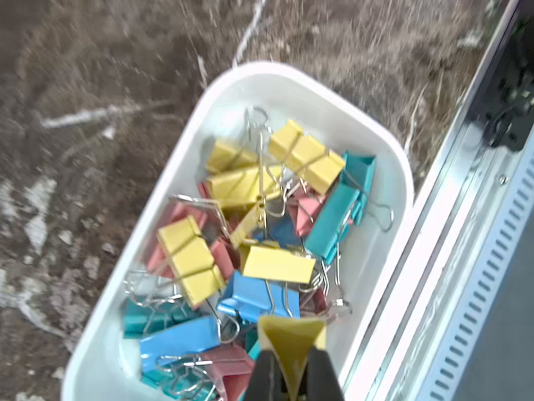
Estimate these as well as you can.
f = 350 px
At a 2.4 inches opening, is the stray yellow binder clip seen at (312, 161) narrow enough for the gripper fingers?
Yes.

Compared to the stray yellow binder clip seen at (312, 161), is the teal clip seen at (326, 236) down or up on screen?
Down.

